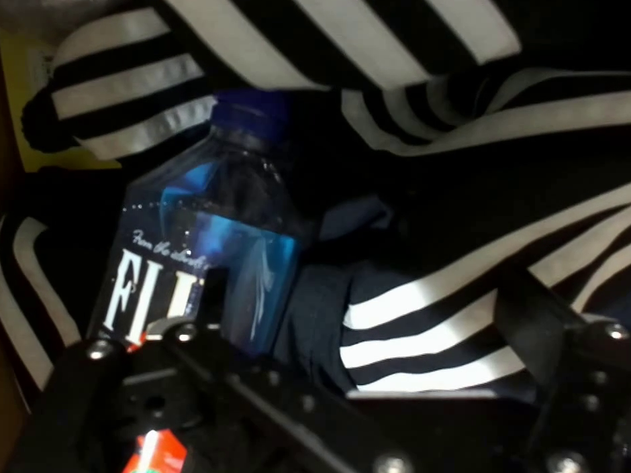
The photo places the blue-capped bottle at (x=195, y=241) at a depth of 15.1 centimeters.
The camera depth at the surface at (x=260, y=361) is 9.7 centimeters.
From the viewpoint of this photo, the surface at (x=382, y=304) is 18.7 centimeters away.
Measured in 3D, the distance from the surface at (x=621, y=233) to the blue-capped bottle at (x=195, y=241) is 13.7 centimeters.
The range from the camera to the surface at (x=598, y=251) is 16.8 centimeters.
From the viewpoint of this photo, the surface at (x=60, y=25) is 16.9 centimeters away.
